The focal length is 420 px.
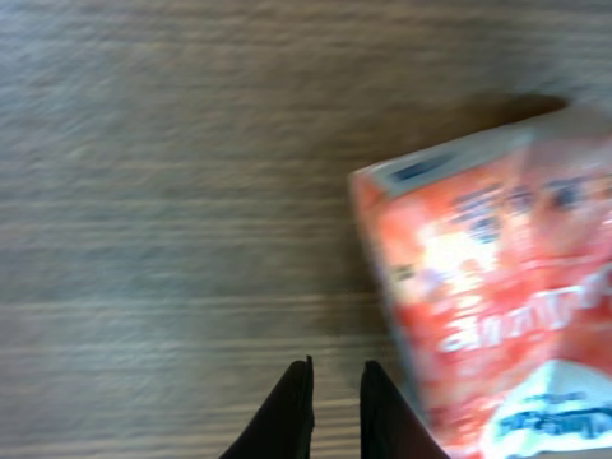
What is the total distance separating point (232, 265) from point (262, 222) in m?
0.013

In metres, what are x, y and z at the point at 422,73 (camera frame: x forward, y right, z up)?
(0.082, 0.024, 0.032)

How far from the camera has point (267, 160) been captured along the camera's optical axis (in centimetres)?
8.9

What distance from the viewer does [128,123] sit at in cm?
8.6

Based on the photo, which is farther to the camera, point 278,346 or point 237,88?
point 278,346

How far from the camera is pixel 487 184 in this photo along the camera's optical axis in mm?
71

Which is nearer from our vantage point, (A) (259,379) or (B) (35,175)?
(B) (35,175)

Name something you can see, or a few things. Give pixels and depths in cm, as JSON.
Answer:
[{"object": "orange-red packet", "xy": [538, 293], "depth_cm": 7.7}]

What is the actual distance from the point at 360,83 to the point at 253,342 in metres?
0.069

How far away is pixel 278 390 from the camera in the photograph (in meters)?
0.076

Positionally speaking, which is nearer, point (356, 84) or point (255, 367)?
point (356, 84)

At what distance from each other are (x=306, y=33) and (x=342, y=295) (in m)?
0.060

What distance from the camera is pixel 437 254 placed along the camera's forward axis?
0.075 metres

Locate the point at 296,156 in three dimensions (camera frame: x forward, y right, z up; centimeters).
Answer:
(8.9, -0.2, 1.6)

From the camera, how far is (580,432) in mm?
87

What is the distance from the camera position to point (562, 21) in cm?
7.8

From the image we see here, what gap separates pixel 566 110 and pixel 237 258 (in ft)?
0.261

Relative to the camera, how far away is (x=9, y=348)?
109mm
